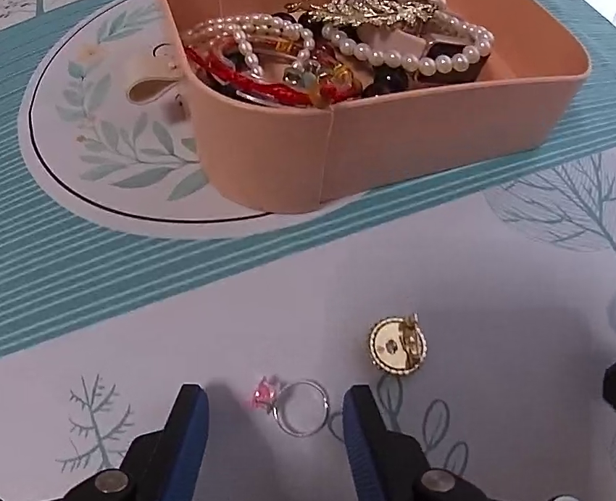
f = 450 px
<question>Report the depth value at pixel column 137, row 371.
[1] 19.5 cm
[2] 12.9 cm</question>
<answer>[2]</answer>
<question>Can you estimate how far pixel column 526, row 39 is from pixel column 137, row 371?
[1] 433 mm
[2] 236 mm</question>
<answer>[2]</answer>
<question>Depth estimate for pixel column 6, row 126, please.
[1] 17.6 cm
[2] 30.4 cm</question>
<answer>[1]</answer>
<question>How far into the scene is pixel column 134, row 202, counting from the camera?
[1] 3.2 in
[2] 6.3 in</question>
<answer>[2]</answer>
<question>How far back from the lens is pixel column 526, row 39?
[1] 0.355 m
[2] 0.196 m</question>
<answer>[2]</answer>
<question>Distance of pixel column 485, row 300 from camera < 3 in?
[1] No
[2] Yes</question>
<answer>[1]</answer>
